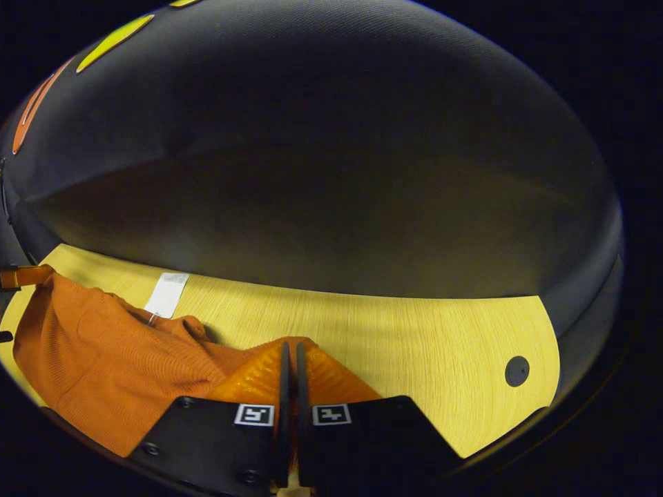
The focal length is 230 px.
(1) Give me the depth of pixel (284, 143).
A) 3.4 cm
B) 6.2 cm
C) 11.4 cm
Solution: C)
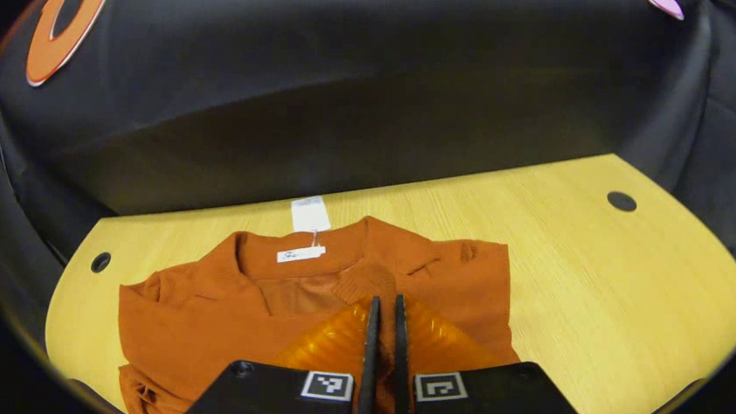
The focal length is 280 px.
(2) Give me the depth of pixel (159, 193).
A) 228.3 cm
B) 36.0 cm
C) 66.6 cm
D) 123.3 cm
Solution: B)
